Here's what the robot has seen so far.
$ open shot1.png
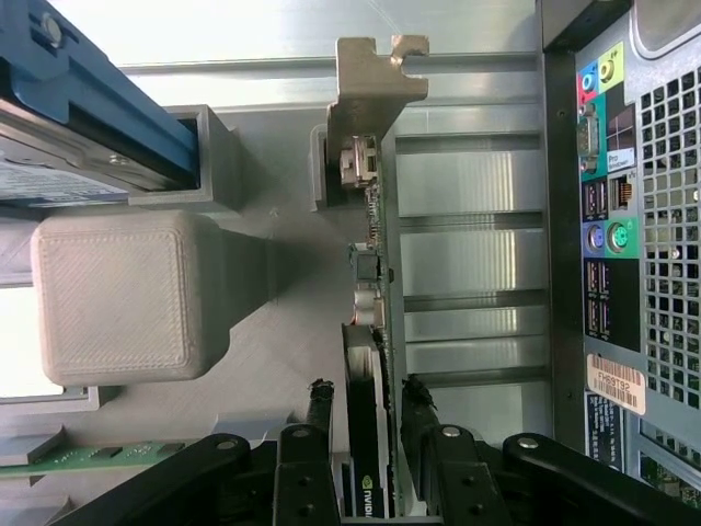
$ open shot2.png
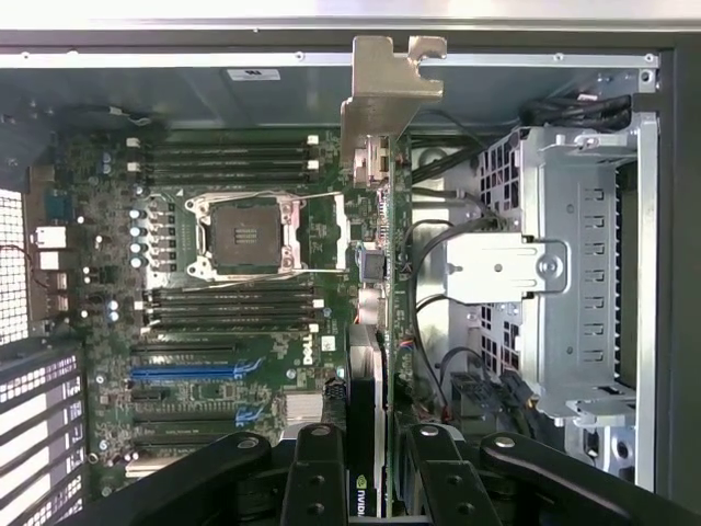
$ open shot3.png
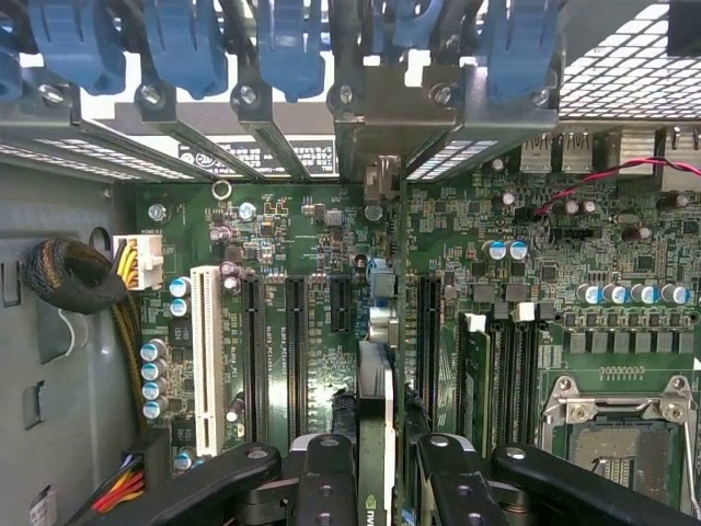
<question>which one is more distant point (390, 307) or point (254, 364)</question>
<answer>point (254, 364)</answer>
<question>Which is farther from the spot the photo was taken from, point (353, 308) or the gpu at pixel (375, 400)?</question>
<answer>point (353, 308)</answer>
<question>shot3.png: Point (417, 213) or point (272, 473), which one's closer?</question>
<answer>point (272, 473)</answer>
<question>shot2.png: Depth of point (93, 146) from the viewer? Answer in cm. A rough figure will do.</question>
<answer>36</answer>
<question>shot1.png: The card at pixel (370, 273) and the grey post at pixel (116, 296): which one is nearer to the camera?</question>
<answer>grey post</answer>
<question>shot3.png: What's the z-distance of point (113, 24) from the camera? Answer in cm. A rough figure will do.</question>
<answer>8</answer>
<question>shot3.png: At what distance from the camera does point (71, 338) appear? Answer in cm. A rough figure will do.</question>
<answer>16</answer>
